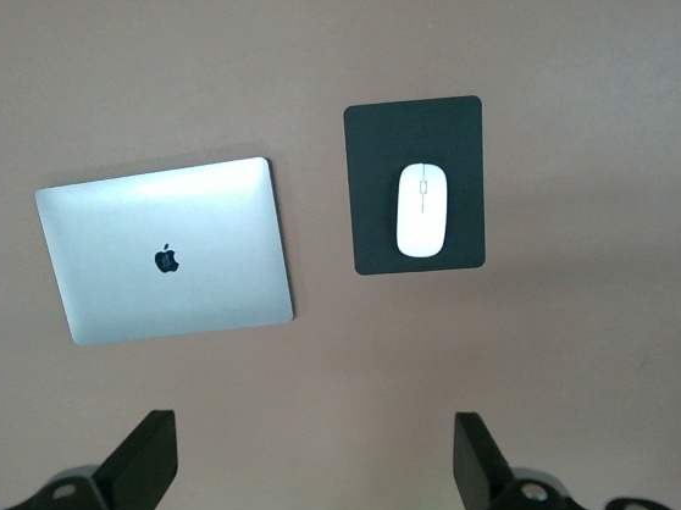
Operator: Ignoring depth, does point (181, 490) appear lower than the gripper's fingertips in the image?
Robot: Yes.
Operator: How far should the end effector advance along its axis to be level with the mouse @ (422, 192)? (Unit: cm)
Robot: 40.5 cm or so.
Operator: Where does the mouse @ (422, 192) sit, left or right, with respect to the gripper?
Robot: Right.
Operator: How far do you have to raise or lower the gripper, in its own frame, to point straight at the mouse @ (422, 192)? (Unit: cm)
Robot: It's 10.5 cm up in the gripper's frame.
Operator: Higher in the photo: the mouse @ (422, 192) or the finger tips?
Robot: In the photo, the mouse @ (422, 192) appears higher than the finger tips.
